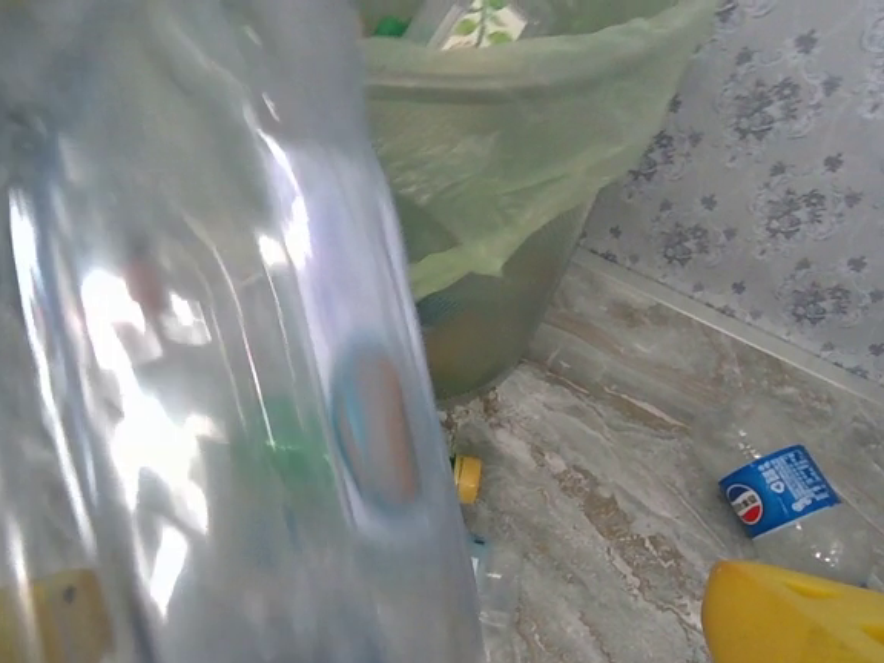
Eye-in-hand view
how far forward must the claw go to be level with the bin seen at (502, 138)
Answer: 163 millimeters.
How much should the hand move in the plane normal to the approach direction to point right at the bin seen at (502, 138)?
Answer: You'd move 35 millimeters right and 55 millimeters up.
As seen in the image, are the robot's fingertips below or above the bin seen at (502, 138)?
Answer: The robot's fingertips appear below the bin seen at (502, 138) in the image.
